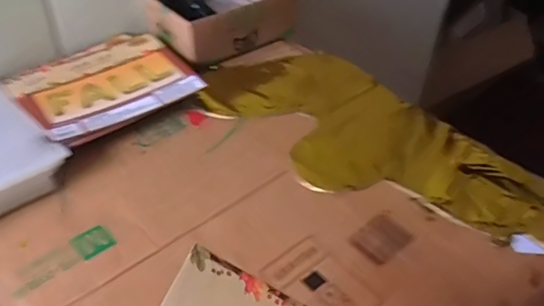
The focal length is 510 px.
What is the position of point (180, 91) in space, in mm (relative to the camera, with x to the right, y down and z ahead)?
(-111, -74, 615)

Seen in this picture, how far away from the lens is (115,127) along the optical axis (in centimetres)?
57.6

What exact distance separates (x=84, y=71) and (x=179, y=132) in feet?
0.534

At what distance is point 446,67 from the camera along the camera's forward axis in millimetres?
2074

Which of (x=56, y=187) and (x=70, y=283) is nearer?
(x=70, y=283)

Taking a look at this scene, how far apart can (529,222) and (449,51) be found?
164.0cm

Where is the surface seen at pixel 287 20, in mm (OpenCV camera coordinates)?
(22, -197, 771)

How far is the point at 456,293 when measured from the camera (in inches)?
18.35

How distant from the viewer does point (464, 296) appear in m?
0.465

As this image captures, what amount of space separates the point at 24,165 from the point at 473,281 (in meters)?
0.451

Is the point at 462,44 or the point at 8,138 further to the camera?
the point at 462,44

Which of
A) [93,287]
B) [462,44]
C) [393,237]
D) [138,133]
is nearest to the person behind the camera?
[93,287]

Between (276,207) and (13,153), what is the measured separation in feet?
0.933

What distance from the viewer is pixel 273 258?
1.549 feet

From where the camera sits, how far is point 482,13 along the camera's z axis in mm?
1884

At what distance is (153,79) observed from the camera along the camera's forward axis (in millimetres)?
630

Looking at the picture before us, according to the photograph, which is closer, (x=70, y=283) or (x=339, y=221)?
(x=70, y=283)

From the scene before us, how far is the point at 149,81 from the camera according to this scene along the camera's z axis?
24.69 inches

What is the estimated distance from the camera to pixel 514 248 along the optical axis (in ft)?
1.655

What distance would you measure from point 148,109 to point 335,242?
0.267 m

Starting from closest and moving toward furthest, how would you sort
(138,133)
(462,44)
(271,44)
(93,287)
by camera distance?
(93,287) < (138,133) < (271,44) < (462,44)

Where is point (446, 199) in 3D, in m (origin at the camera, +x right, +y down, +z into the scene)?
(0.176, 0.047, 0.533)

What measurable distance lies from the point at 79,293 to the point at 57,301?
0.019 metres
